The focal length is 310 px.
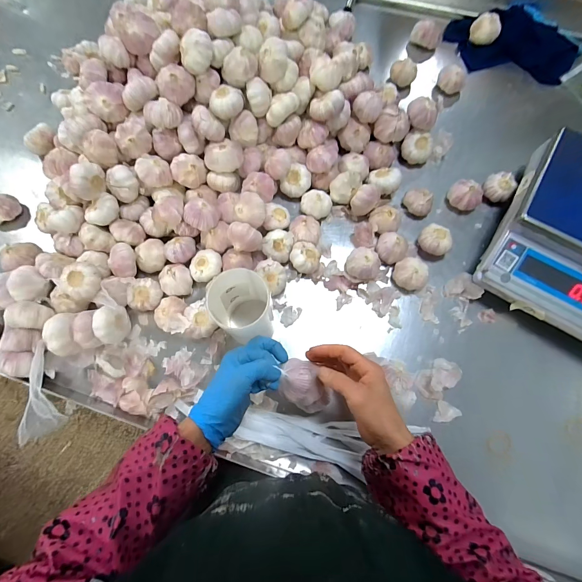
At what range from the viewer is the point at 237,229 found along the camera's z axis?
20.16 inches

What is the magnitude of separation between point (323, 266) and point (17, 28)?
0.961 m

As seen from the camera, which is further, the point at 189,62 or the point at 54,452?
the point at 54,452

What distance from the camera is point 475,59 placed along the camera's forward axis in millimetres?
701

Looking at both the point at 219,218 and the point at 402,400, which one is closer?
the point at 402,400

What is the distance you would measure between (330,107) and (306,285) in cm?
31.6

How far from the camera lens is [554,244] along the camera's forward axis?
485 mm

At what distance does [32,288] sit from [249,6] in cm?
65.2

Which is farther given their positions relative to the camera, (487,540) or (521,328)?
(521,328)

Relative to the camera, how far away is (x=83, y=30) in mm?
774

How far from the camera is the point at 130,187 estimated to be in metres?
0.532

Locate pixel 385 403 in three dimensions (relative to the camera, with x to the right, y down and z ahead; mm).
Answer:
(111, 132, 358)

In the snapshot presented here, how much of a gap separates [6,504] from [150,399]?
1.309m

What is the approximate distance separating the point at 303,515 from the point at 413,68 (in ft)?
2.697

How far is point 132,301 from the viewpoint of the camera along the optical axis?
51.8cm

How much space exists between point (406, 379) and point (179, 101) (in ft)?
2.029

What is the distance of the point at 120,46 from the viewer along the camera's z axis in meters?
0.540

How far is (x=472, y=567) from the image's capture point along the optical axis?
0.310m

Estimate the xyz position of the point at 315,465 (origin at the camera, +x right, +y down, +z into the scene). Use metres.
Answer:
(0.038, 0.267, 0.468)

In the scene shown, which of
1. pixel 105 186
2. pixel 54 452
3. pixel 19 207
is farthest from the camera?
pixel 54 452

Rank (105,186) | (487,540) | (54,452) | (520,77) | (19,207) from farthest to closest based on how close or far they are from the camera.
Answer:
(54,452)
(520,77)
(19,207)
(105,186)
(487,540)

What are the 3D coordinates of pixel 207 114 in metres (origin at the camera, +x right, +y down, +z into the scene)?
(-0.144, -0.305, 0.527)

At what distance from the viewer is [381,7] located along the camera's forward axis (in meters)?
0.760
